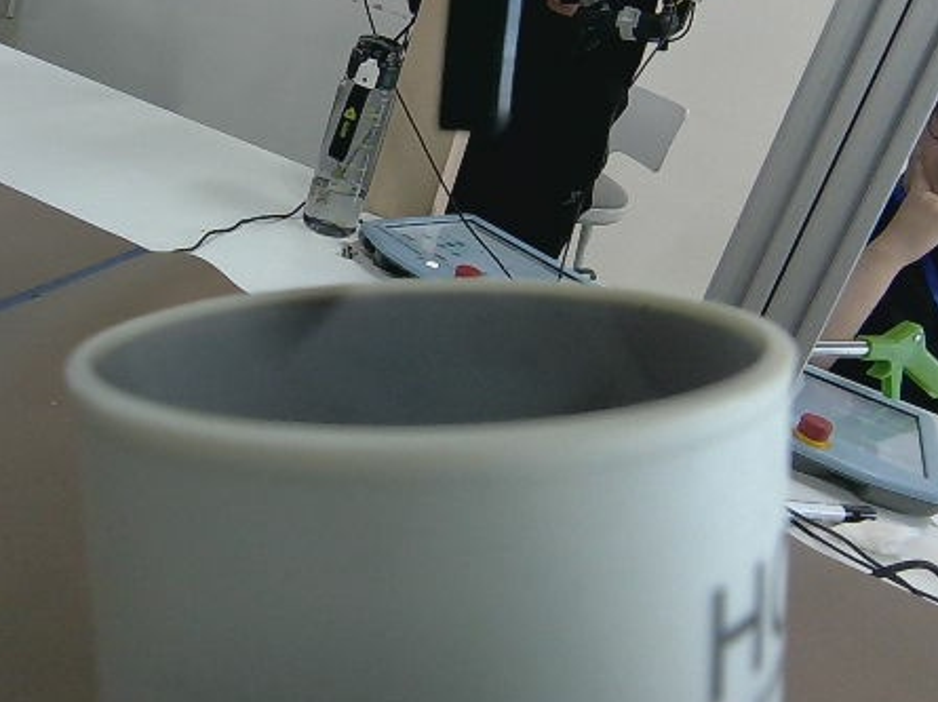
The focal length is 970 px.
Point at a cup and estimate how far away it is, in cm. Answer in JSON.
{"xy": [407, 517], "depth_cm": 8.8}
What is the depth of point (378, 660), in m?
0.09
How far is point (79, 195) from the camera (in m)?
1.07
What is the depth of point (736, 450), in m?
0.10
